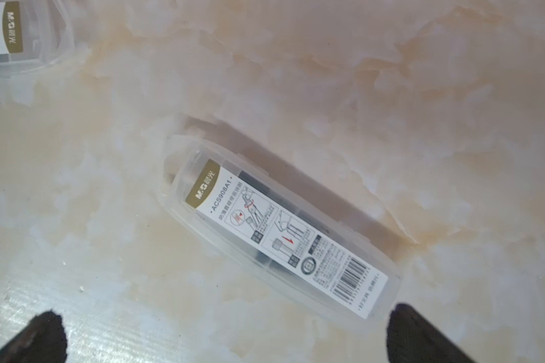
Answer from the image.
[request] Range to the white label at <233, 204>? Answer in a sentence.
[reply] The white label at <233, 204> appears at a camera distance of 17.9 centimetres.
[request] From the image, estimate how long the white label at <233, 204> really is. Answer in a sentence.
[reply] Measured along its longest side, the white label at <233, 204> is about 11.3 centimetres.
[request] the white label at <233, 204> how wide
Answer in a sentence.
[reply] The white label at <233, 204> has a width of 2.5 centimetres.
